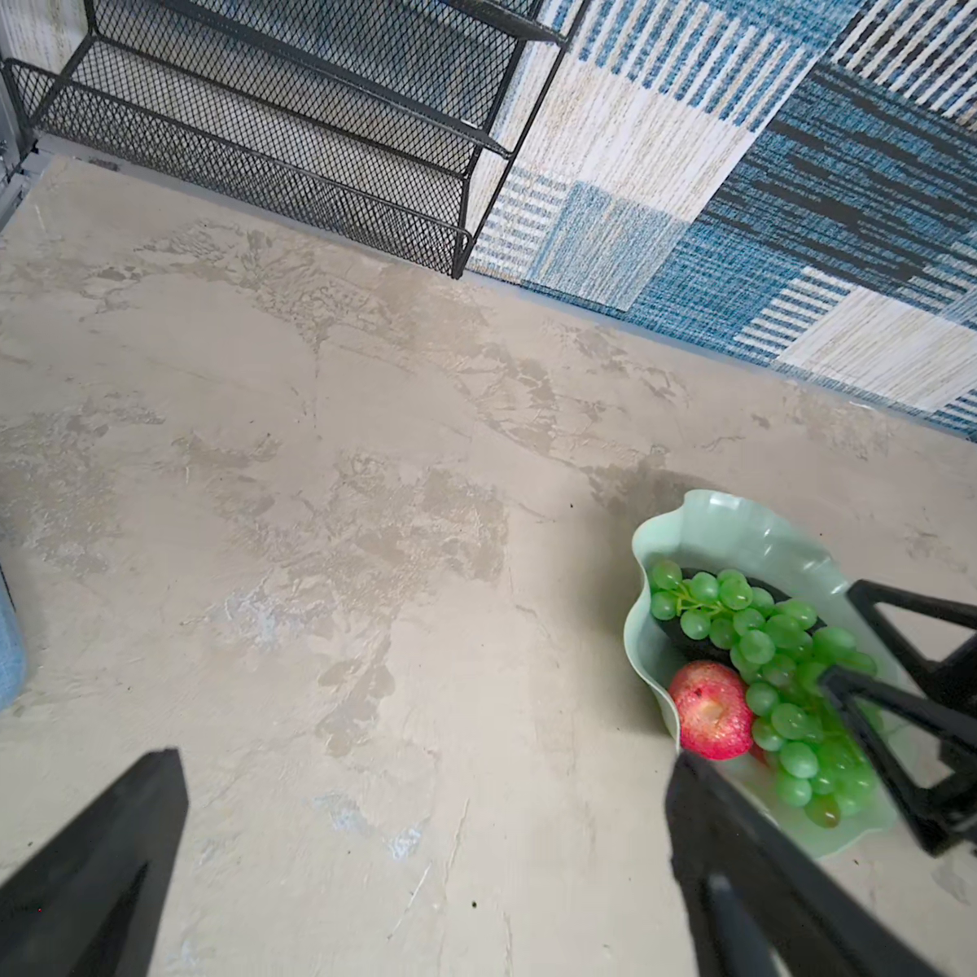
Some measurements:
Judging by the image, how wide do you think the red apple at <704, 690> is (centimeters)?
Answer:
4.1 centimeters
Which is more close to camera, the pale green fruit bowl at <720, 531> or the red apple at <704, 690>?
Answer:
The red apple
